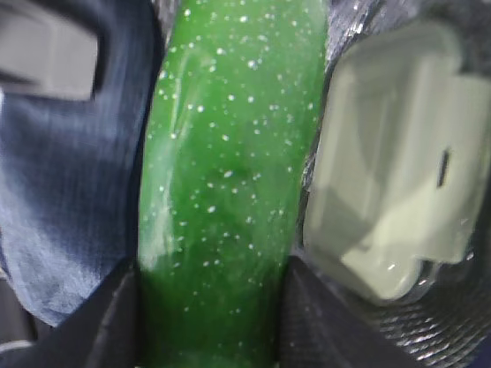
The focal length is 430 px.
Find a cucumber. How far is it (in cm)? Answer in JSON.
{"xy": [232, 127], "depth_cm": 9.3}
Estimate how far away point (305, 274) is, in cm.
10.4
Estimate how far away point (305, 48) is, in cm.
9.7
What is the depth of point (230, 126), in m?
0.093
